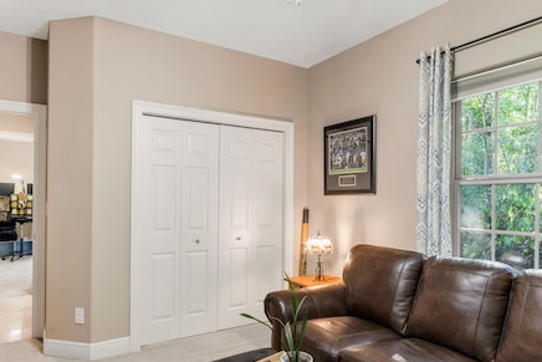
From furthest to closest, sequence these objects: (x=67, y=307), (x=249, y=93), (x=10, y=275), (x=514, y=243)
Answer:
(x=10, y=275), (x=249, y=93), (x=67, y=307), (x=514, y=243)

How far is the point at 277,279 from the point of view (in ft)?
13.8

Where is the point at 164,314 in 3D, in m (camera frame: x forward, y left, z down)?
(3.52, 0.98, 1.23)

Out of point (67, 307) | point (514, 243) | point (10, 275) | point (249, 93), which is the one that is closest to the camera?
point (514, 243)

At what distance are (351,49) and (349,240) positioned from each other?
187 cm

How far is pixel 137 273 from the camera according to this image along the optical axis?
3.36m

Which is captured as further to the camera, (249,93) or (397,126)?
(249,93)

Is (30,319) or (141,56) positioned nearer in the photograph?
(141,56)

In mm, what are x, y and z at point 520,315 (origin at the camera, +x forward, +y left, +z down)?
(1947, -1267, 684)

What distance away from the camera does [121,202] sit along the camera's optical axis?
10.9ft

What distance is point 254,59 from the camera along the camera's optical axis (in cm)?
410

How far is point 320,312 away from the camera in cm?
272

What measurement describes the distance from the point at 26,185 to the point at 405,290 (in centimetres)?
954

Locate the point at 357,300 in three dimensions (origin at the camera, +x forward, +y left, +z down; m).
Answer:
(2.80, -0.63, 0.87)

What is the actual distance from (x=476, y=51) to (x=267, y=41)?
1827 millimetres

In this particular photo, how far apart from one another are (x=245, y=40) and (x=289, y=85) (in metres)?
0.79

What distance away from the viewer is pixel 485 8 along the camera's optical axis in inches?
107

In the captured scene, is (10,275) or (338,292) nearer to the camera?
(338,292)

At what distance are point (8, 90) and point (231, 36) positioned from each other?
2.04 meters

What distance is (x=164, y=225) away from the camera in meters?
3.57

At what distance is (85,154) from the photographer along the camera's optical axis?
3203mm

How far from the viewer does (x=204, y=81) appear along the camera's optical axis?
378cm

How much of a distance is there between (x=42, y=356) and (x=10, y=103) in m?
2.19
